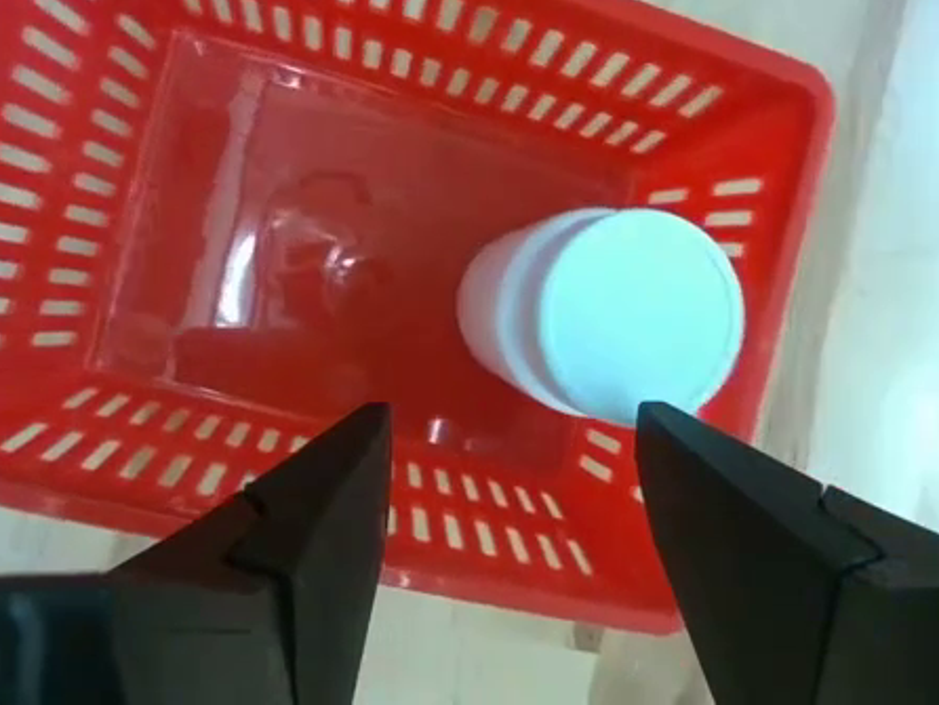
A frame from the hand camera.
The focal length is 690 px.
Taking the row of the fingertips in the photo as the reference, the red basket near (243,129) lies above it.
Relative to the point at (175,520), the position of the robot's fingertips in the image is higher.
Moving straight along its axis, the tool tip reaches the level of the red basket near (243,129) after 0.075 m.
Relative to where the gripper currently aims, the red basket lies 0.064 m to the left and 0.042 m up.
